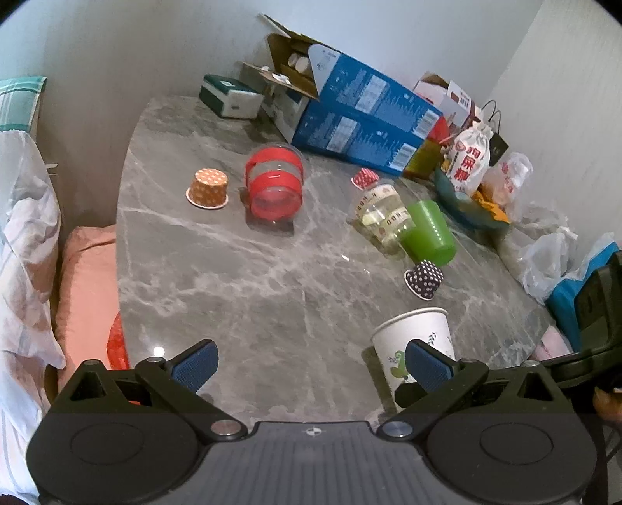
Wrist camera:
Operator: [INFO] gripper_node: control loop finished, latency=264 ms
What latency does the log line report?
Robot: The log line reports a latency of 264 ms.
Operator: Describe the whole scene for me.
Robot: A grey marble-patterned table holds several cups, including a red one, a green one, a white one and small polka-dot ones. Boxes, bags and other clutter are gathered at the back and right side, against pale walls. A black gripper reaches in from the bottom of the view.
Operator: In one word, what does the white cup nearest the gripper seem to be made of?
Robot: Paper
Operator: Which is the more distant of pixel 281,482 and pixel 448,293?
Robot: Pixel 448,293 is deeper.
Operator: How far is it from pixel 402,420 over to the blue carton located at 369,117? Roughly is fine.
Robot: Just about 576 mm.
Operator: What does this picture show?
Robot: It shows a gripper in front of a grey marbled table with assorted cups, boxes and bags on it.
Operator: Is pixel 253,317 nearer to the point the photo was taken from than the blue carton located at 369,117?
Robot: Yep.
